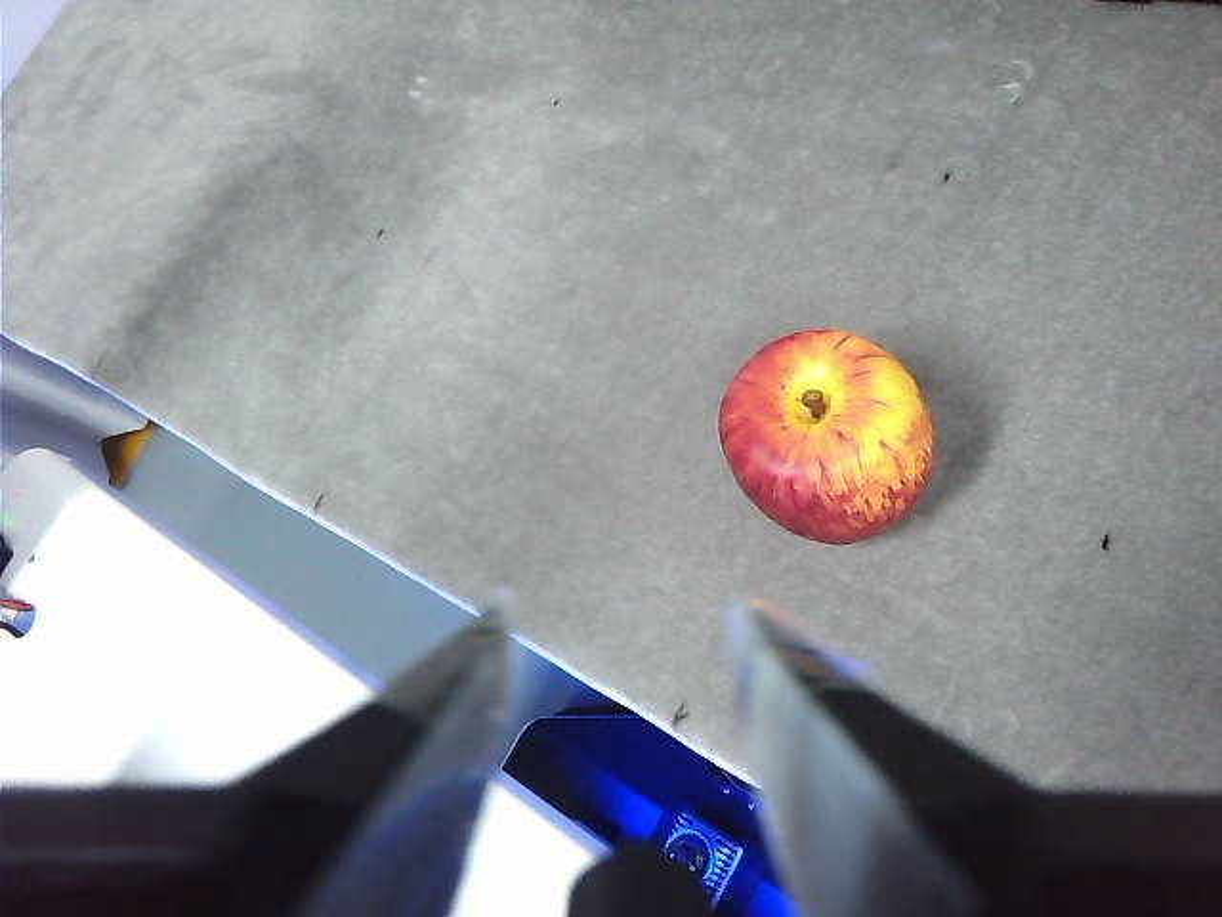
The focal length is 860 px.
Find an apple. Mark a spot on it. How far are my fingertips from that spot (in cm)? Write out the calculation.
Where the fingertips would meet: pixel (625, 621), depth: about 13.4 cm
Apple: pixel (825, 428), depth: about 27.9 cm
Ahead = object depth - fingertip depth = 27.9 - 13.4 = 14.5 cm
Right of the fingertips: about 6.5 cm
Down from the fingertips: about -3.5 cm
Distance = sqrt(ahead^2 + right^2 + down^2) = sqrt(14.5^2 + 6.5^2 + (-3.5)^2) = 16.3 cm
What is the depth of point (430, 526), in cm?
40.5
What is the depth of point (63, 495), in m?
0.512
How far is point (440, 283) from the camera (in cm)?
45.7
